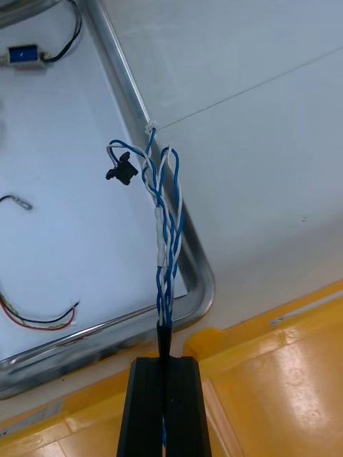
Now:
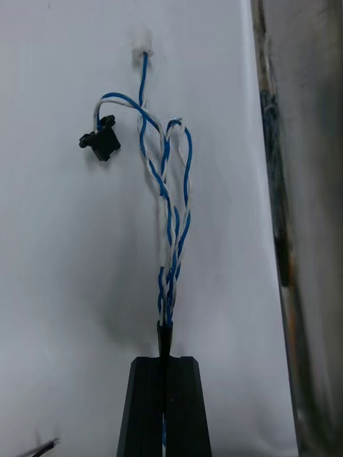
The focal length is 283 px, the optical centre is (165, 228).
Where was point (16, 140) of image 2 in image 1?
[50, 175]
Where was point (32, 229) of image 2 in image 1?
[58, 207]
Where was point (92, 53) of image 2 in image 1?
[72, 142]
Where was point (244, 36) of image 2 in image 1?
[121, 128]
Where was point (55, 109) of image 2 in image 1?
[62, 162]
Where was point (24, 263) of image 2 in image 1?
[56, 221]
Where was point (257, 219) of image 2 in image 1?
[142, 189]
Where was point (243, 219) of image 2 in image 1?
[136, 190]
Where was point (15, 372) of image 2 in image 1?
[56, 270]
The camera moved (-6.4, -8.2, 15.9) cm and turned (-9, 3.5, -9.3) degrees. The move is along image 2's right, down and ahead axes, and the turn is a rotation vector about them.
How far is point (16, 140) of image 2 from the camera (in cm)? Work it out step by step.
Same point in image 1: (50, 175)
Lens distortion: small
With the camera's turn undone = (50, 175) rotated by (9, -3.5, 9.3) degrees = (38, 104)
Shift in y = 104 - 140 = -36 px
Pixels from centre = 104 - 228 = -124 px
Depth = (focal length * move down - pixels from centre * move ahead) / shift = (283 * (-8.2) - (-124) * 15.9) / (-36) = (-2320.6 - (-1971.6)) / (-36) = -349 / (-36) = 9.7 cm
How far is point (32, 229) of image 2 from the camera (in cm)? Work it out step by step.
Same point in image 1: (58, 207)
Lens distortion: small
With the camera's turn undone = (58, 207) rotated by (9, -3.5, 9.3) degrees = (43, 141)
Shift in y = 141 - 229 = -88 px
Pixels from centre = 141 - 228 = -87 px
Depth = (focal length * move down - pixels from centre * move ahead) / shift = (283 * (-8.2) - (-87) * 15.9) / (-88) = (-2320.6 - (-1383.3)) / (-88) = -937.3 / (-88) = 10.7 cm
